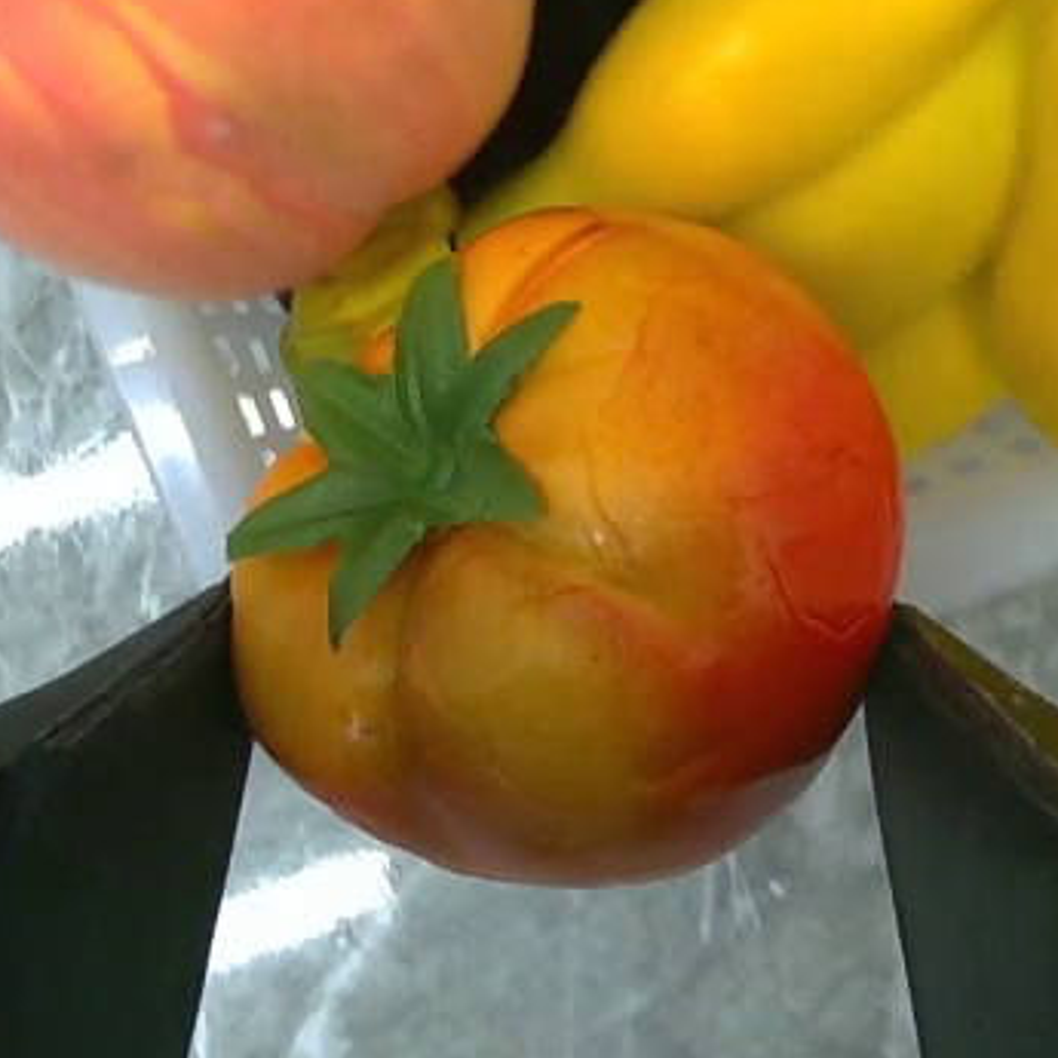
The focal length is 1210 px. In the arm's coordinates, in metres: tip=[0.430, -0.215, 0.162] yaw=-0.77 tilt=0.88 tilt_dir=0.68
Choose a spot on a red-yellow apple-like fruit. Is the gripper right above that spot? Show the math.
Red-yellow apple-like fruit: pixel (596, 553)
Spot straight below the gripper: (570, 622)
Error right in the picture: about -0.001 m
Error up in the picture: about 0.011 m
Picture right, in the arm's axes = (cos(yaw), sin(yaw)) = (cos(-0.77), sin(-0.77)) = (0.718, -0.696)
Picture up, in the arm's axes = (-sin(yaw), cos(yaw)) = (0.696, 0.718)
Move = error right * picture right + error up * picture up = -0.001 * (0.718, -0.696) + 0.011 * (0.696, 0.718) = (0.007, 0.009) m
Target = tip + move = (0.430, -0.215) + (0.007, 0.009) = (0.437, -0.206) m
Distance to move = sqrt(0.007^2 + 0.009^2) = 0.011 m
Lined up (within 0.02 m)? 0.011 < 0.02, so yes
